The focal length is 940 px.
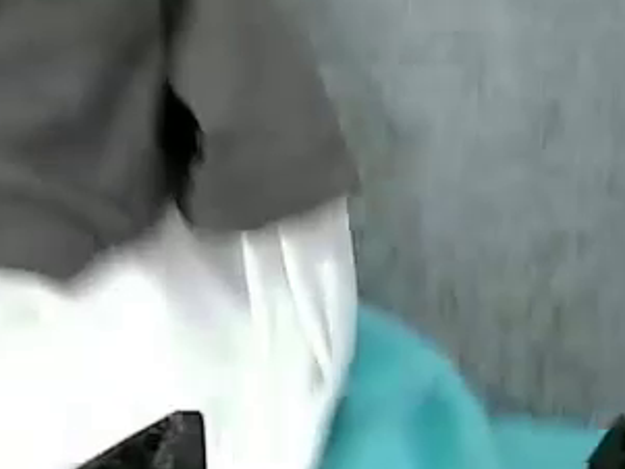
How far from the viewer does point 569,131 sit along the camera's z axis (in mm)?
234

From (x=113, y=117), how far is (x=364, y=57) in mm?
63

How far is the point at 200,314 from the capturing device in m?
0.217

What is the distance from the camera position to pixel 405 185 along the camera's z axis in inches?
9.09

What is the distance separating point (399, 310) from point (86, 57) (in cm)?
9.4

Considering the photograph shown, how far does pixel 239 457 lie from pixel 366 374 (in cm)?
3.7

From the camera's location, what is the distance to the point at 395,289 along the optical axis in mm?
230

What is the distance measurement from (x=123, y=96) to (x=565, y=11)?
0.108 meters

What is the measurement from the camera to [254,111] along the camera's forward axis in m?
0.219

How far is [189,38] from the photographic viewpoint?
21.7cm

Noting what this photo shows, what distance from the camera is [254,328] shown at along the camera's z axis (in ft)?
0.712

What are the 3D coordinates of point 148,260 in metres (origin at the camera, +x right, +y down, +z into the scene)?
(-0.038, 0.006, 0.218)

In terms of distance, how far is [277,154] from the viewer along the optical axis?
221 mm

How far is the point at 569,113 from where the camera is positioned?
9.24 inches

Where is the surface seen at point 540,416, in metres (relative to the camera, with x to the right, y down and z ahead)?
(0.055, 0.044, 0.231)

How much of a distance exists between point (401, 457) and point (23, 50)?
0.127 meters

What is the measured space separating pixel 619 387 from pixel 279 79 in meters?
0.110

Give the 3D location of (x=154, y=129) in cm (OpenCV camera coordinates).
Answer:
(-3.7, -2.5, 22.0)
